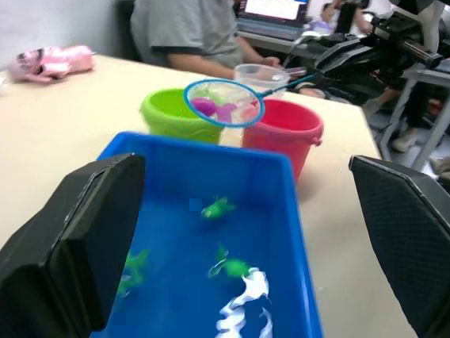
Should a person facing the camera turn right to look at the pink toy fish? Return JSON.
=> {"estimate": "yes"}
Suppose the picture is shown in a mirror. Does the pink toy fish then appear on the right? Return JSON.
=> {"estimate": "yes"}
